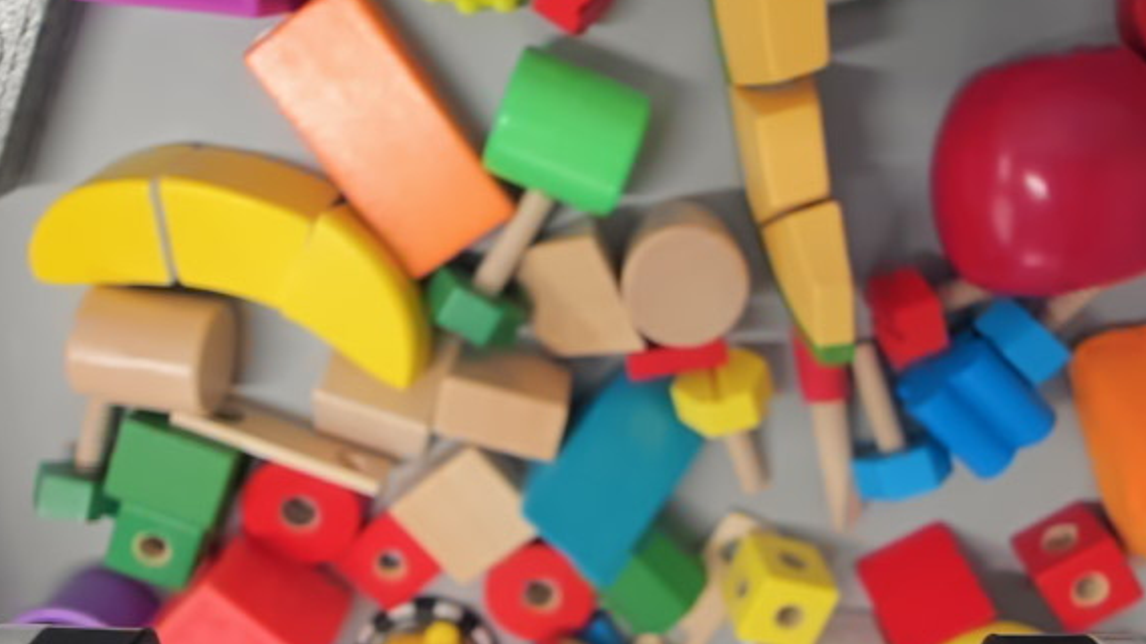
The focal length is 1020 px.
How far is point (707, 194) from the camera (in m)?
0.368
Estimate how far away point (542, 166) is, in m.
0.328
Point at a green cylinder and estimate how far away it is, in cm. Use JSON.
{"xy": [566, 129], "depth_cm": 32.2}
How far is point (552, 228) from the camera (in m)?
0.371
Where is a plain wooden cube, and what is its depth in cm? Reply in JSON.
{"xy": [460, 510], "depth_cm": 39.6}
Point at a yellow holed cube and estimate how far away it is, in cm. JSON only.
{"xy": [780, 592], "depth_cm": 38.8}
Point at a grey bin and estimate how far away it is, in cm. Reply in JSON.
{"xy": [137, 97], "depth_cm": 35.7}
